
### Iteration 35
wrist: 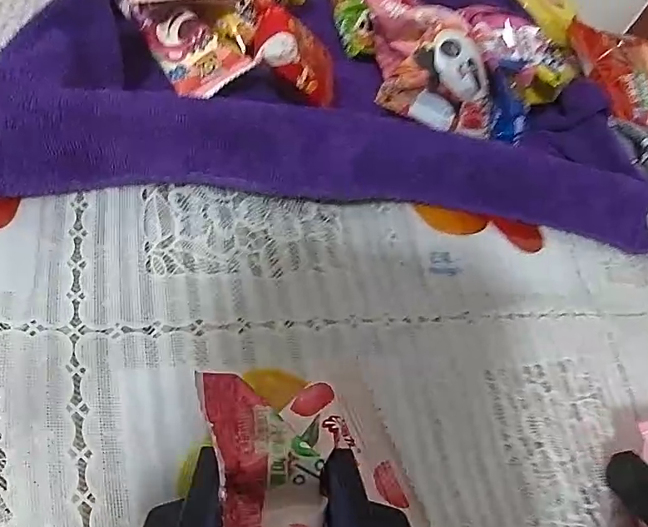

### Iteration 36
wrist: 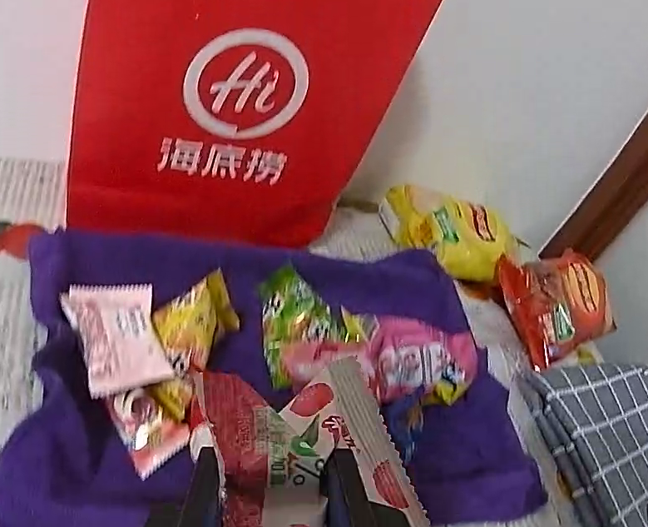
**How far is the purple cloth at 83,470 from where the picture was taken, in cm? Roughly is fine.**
About 23cm.

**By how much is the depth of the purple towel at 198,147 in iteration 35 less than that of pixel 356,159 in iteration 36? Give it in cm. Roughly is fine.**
23cm.

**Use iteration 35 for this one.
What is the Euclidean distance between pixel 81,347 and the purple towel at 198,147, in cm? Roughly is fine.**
About 8cm.

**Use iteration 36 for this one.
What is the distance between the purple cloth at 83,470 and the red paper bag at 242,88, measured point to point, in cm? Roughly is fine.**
About 26cm.

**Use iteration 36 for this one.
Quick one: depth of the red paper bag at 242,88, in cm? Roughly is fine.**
About 33cm.

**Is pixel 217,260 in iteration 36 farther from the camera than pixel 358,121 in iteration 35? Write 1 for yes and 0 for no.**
1

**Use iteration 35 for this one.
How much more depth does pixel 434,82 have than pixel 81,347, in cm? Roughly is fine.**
About 9cm.

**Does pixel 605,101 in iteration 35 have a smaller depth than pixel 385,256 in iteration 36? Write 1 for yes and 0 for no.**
1

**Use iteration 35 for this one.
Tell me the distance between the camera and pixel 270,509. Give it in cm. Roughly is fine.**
About 10cm.

